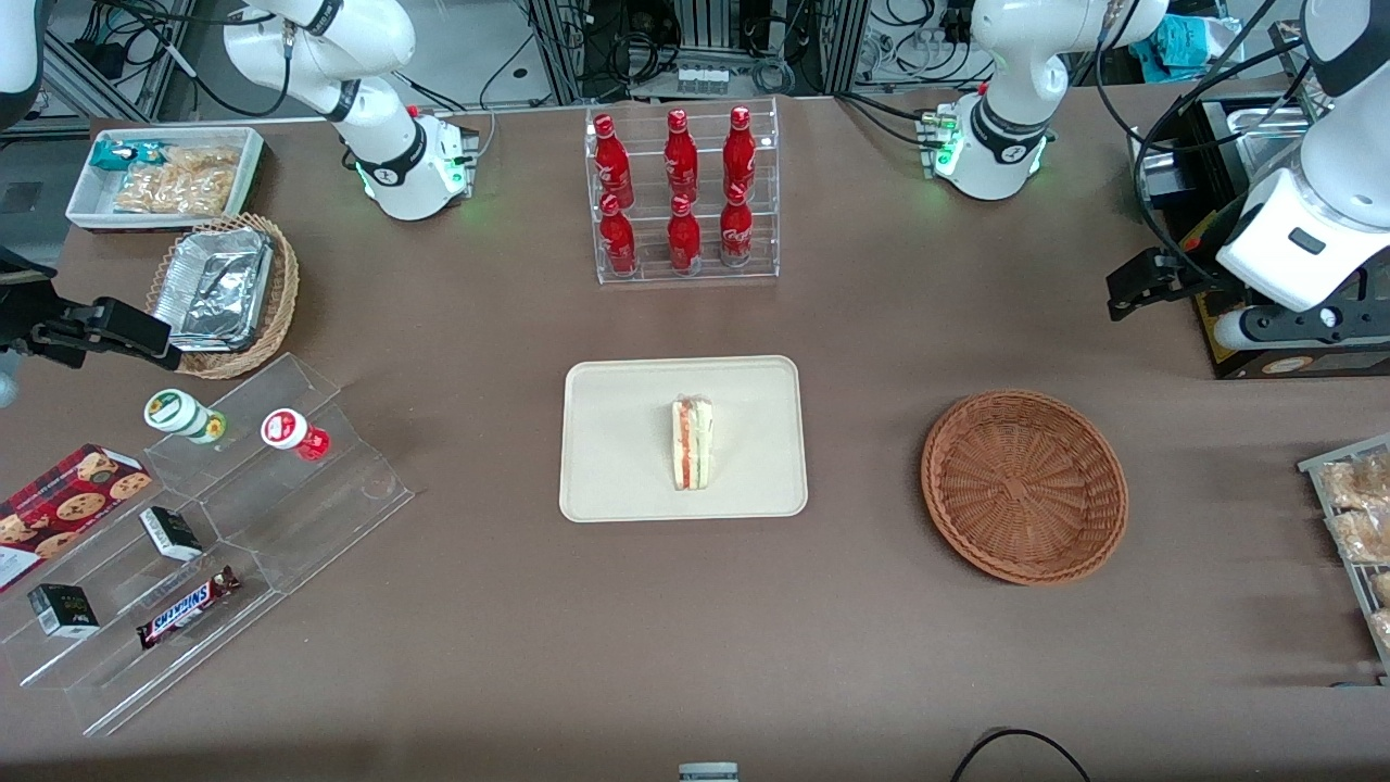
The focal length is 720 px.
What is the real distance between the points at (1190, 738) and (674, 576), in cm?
70.7
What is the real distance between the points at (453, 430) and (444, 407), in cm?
4.4
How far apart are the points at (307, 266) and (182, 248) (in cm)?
19.1
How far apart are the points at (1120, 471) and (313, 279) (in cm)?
134.1
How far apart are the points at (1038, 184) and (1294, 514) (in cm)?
64.4
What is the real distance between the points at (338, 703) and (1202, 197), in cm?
153.5
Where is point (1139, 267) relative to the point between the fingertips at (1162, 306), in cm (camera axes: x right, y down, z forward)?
-7.1, -2.2, -8.0
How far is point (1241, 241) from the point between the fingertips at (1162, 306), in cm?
21.3
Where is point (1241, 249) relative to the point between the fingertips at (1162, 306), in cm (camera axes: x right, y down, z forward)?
-7.8, -1.4, -19.8
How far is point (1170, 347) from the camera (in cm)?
113.6
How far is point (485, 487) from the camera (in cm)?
110.6
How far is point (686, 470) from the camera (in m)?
1.08
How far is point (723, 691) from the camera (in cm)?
98.0
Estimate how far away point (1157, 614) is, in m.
0.99
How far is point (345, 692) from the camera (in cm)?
99.7
